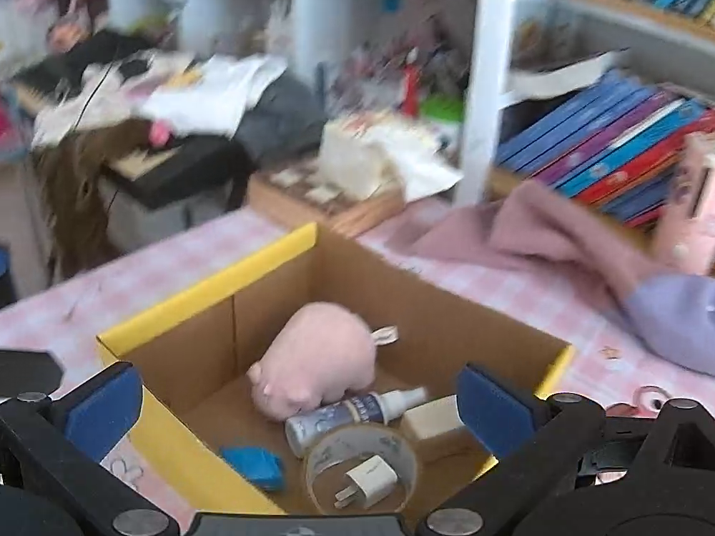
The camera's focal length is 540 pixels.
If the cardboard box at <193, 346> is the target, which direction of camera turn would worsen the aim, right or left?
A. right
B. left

A

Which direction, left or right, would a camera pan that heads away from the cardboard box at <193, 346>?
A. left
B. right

B

